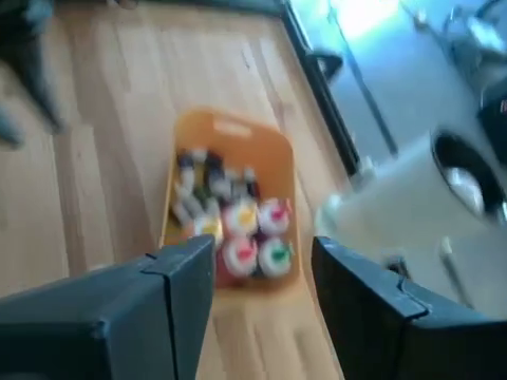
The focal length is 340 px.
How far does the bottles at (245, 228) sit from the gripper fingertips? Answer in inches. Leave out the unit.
8.3
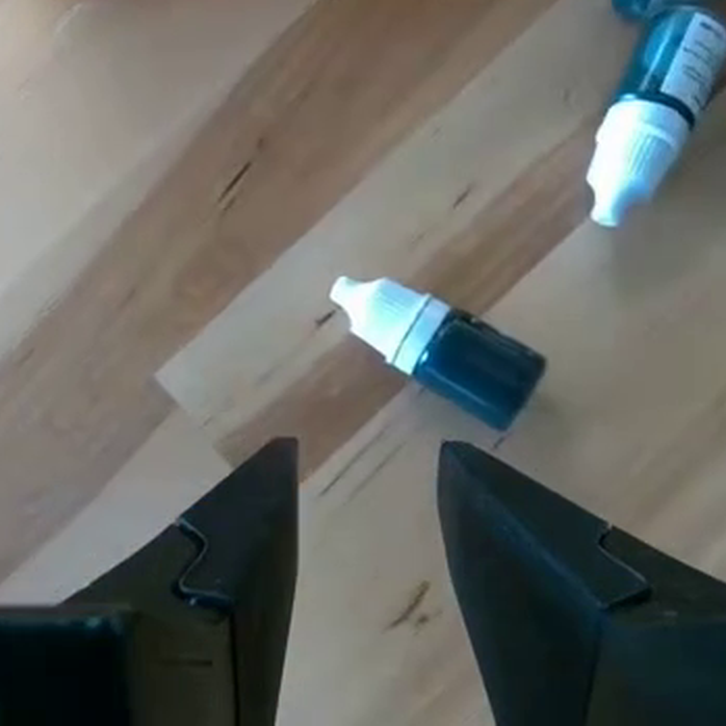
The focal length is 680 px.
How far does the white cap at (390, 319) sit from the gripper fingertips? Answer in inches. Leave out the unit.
1.8
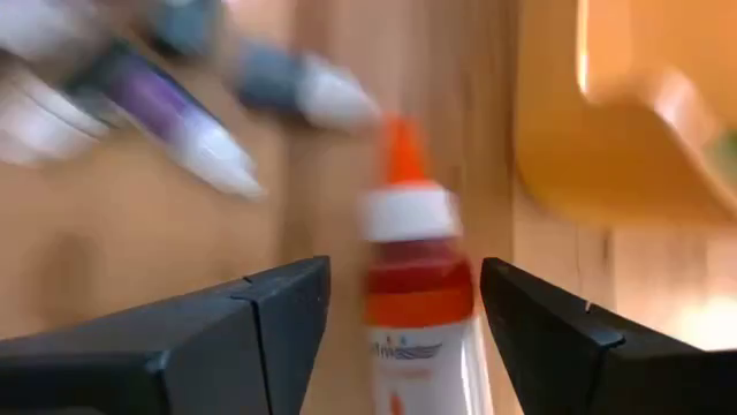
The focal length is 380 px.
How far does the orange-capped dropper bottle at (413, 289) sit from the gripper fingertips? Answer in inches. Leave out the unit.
0.5
